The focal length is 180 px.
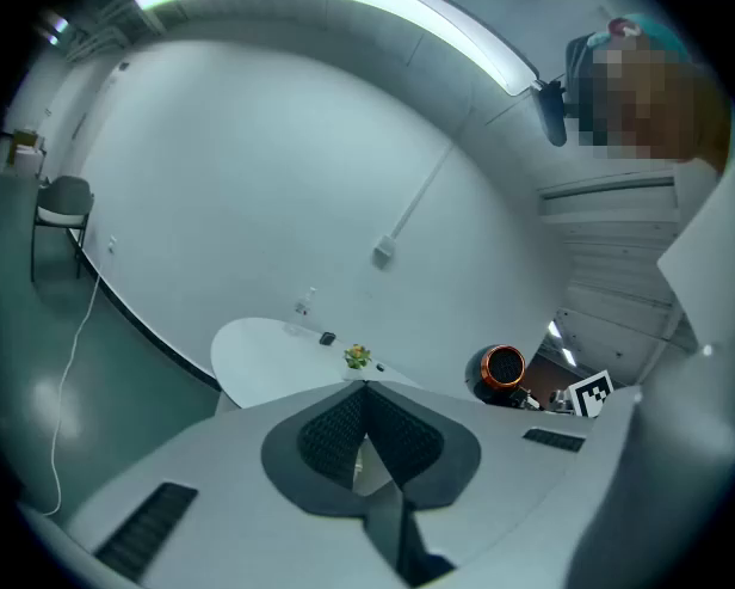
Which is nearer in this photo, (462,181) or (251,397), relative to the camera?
(251,397)

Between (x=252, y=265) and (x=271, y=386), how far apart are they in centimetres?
64.1

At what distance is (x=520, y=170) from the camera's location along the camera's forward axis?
1.003 meters

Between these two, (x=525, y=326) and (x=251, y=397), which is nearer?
(x=251, y=397)

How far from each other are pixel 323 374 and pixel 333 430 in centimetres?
63.9

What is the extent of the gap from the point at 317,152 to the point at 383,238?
569 mm

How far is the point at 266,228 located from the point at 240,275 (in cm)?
27.7

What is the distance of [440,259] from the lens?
1.020 m

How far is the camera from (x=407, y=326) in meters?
1.071

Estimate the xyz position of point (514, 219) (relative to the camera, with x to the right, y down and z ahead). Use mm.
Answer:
(1122, -574, 1078)

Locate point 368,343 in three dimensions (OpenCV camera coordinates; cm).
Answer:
(0.3, 28.9, 104.1)

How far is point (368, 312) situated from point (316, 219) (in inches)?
22.14

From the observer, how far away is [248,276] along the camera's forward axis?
83.6cm

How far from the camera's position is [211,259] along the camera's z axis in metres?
0.774

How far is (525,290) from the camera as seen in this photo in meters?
1.248

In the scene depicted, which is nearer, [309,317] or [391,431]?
[391,431]

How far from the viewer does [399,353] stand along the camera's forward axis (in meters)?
1.100

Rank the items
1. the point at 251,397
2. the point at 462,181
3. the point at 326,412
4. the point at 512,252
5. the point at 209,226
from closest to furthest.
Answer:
the point at 326,412 < the point at 251,397 < the point at 209,226 < the point at 462,181 < the point at 512,252

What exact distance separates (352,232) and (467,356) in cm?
121.1

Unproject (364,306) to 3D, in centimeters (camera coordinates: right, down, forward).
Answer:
(-1.7, 6.6, 98.8)

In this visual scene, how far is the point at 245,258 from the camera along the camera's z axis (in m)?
0.814

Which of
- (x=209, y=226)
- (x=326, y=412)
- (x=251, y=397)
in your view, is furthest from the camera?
(x=209, y=226)

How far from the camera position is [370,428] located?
9.4 centimetres
